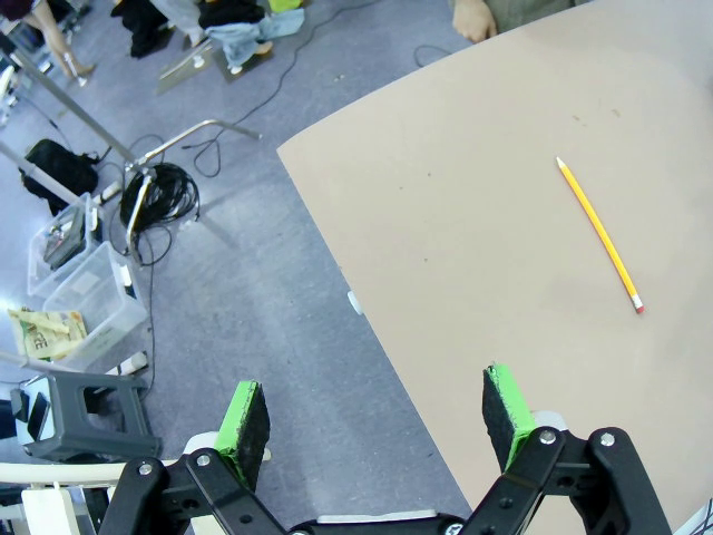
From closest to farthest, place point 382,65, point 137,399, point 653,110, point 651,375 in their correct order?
point 651,375 < point 653,110 < point 137,399 < point 382,65

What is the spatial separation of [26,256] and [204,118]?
4.832ft

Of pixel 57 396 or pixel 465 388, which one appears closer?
pixel 465 388

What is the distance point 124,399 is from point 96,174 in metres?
1.342

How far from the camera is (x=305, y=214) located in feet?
4.844

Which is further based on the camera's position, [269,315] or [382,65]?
[382,65]

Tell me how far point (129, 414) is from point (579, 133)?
1.489 m

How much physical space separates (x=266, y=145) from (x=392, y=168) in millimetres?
1364

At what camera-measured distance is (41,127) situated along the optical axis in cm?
245.7

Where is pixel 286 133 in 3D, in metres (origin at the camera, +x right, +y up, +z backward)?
(-0.293, 0.594, -1.641)

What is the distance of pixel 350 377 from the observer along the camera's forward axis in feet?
4.044

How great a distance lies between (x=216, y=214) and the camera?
1586 millimetres

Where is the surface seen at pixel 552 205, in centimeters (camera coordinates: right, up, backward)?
(19.6, 6.7, -36.8)

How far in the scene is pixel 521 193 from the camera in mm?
380

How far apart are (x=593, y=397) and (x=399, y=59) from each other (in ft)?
5.617

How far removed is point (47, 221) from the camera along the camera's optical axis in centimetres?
199.1

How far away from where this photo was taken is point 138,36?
2.137 meters

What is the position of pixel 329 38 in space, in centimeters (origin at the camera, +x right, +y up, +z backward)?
(-13.3, 118.1, -180.6)

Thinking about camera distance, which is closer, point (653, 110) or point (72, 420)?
point (653, 110)

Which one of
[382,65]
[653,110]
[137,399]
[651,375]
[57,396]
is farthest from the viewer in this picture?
[382,65]

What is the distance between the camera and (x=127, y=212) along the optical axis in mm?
1693

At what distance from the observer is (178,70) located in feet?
6.750

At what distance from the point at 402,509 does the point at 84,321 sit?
1.560m
